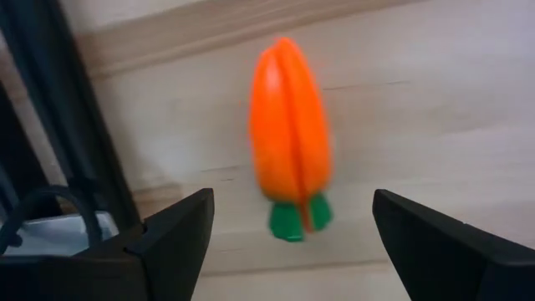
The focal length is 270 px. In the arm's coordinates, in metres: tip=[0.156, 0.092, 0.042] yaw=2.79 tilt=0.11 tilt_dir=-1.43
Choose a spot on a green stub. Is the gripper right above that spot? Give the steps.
Green stub: pixel (286, 222)
Going straight down, the gripper lands at: (293, 182)
Error right in the image ≈ -0.003 m
Error up in the image ≈ -0.024 m
Image right, in the arm's axes = (cos(yaw), sin(yaw)) = (cos(2.79), sin(2.79)) = (-0.939, 0.344)
Image up, in the arm's axes = (-sin(yaw), cos(yaw)) = (-0.344, -0.939)
Move = error right · image right + error up · image up = -0.003 · (-0.939, 0.344) + (-0.024) · (-0.344, -0.939) = (0.011, 0.022) m
Target = tip + move = (0.156, 0.092) + (0.011, 0.022) = (0.167, 0.114) m
Distance to move = √(0.011² + 0.022²) = 0.025 m
Lined up (within 0.02 m)? 0.025 ≥ 0.02, so no
